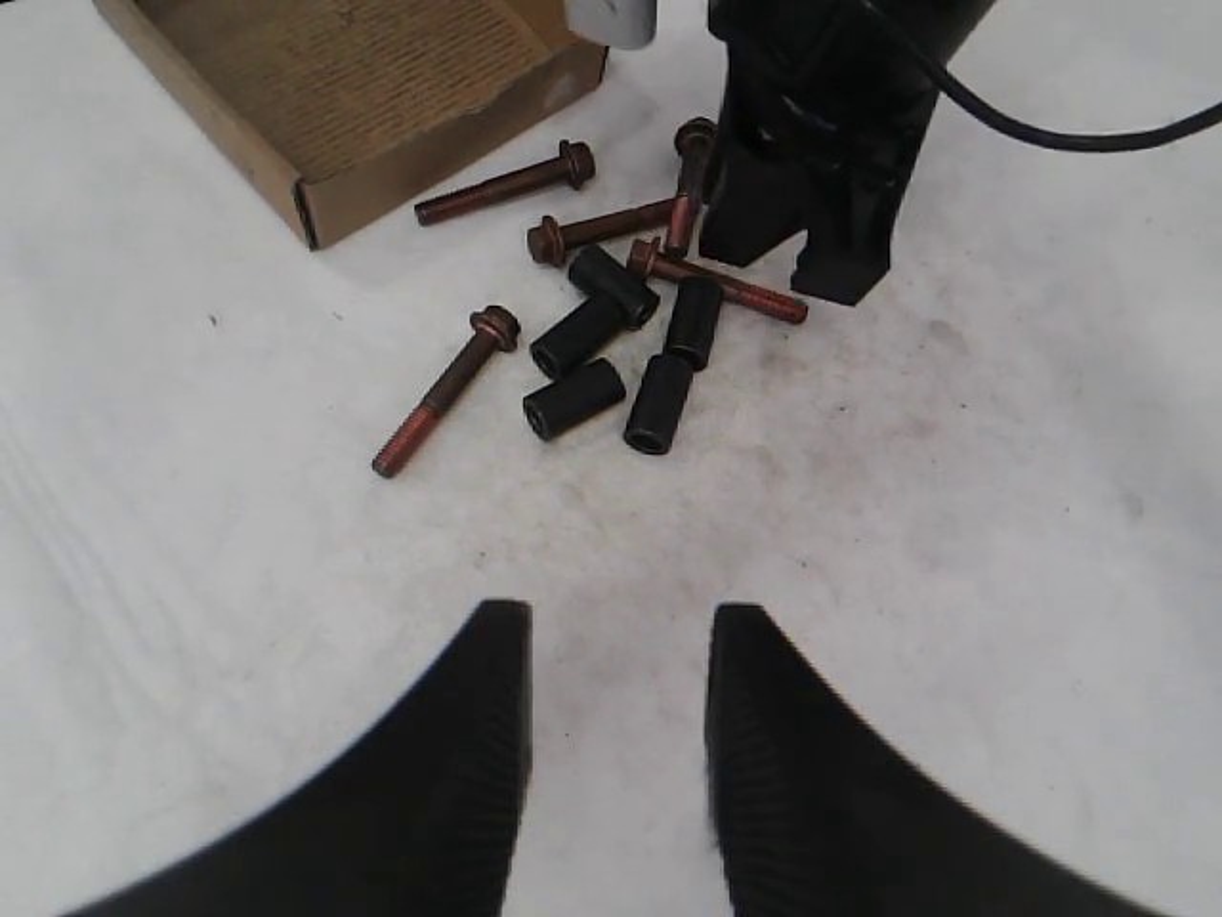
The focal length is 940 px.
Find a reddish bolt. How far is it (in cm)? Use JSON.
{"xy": [646, 262], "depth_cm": 36.3}
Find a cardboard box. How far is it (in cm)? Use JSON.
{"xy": [346, 104], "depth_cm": 38.7}
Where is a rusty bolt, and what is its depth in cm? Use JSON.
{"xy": [548, 243], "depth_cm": 35.7}
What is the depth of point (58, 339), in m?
0.329
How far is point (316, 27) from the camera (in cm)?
40.2
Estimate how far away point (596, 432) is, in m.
0.341
